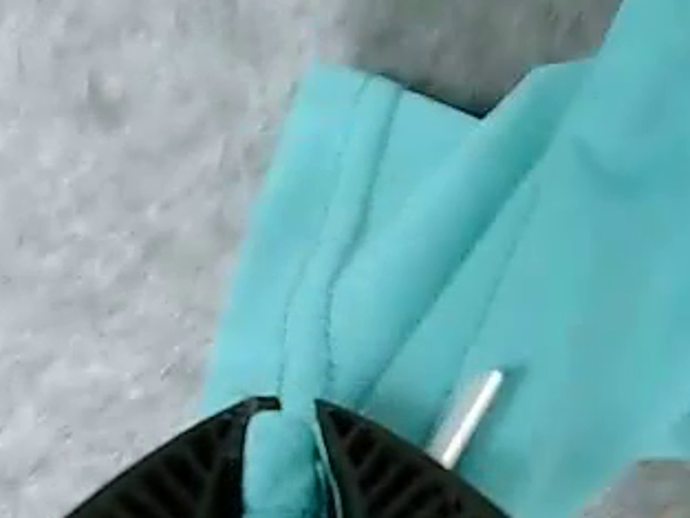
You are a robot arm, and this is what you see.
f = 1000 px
point (389, 144) depth value: 216 mm.
sensor-to-point (73, 347) distance: 249 mm.
depth to point (201, 137): 232 mm.
dist point (73, 347) to point (605, 20): 148 mm.
point (210, 177) depth: 235 mm.
